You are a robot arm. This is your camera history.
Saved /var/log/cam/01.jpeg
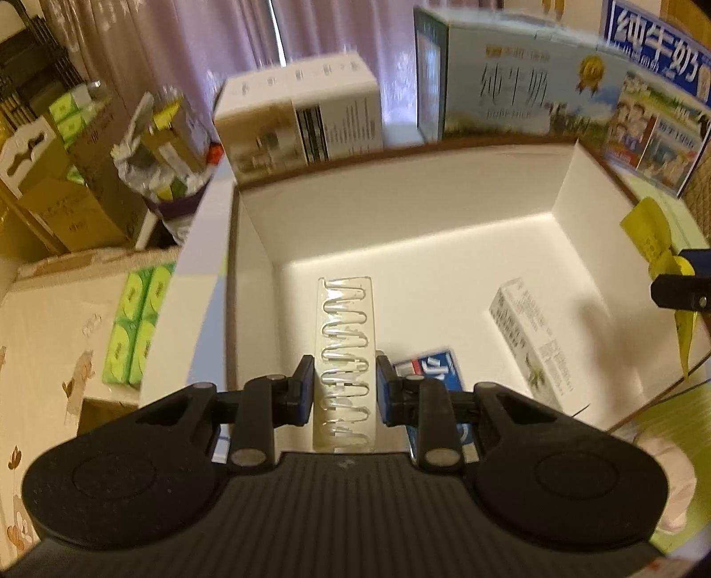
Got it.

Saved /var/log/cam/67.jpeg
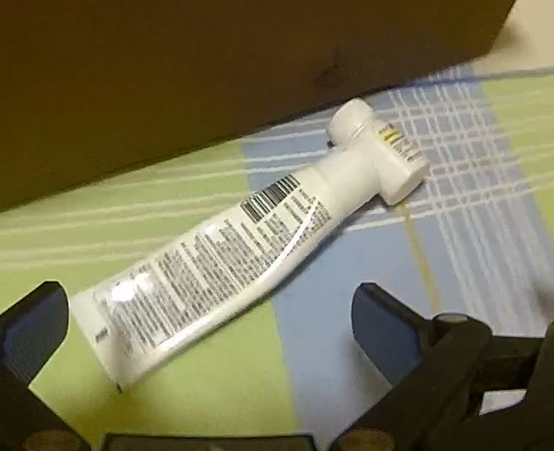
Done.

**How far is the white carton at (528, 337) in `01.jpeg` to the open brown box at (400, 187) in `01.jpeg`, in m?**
0.170 m

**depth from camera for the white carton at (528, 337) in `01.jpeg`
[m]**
0.232 m

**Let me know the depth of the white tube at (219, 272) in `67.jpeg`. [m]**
0.218 m

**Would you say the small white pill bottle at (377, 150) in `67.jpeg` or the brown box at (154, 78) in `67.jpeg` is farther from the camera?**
the small white pill bottle

